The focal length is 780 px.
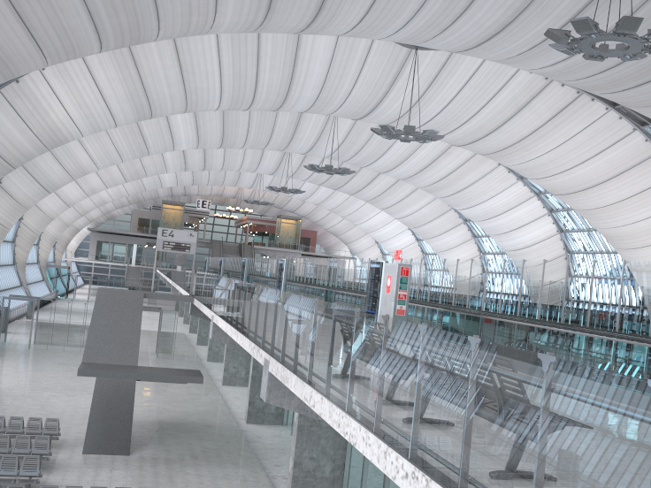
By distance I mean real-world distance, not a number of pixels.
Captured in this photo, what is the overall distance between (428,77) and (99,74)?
18.0 meters

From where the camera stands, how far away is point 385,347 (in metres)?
6.88

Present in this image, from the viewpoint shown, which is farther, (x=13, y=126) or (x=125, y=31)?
(x=13, y=126)

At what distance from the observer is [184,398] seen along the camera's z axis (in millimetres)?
36643

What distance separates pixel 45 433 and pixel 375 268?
13.2 metres

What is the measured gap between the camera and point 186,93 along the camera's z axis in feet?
149

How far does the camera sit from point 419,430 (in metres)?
5.84

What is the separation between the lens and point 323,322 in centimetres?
927

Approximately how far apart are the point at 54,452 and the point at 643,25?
26.1m

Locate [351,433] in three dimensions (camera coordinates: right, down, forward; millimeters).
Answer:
(257, 1863, 7639)

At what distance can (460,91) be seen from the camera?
4633cm

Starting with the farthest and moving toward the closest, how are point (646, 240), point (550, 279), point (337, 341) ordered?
point (646, 240), point (550, 279), point (337, 341)

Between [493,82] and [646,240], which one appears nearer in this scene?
[493,82]

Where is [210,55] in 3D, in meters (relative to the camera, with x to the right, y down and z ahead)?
(-6.11, -10.04, 42.60)

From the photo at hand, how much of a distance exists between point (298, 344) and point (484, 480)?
597 centimetres

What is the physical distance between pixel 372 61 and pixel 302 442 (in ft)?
88.1

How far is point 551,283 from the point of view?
16.4 meters

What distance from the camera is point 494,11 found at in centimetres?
3028

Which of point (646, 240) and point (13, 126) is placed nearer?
point (13, 126)

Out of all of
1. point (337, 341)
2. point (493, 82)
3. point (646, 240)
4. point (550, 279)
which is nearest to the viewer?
point (337, 341)

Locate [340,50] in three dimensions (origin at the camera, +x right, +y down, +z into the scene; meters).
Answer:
(0.87, -10.56, 43.35)

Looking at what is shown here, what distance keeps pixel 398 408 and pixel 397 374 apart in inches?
11.4

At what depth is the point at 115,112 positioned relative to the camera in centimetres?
4535
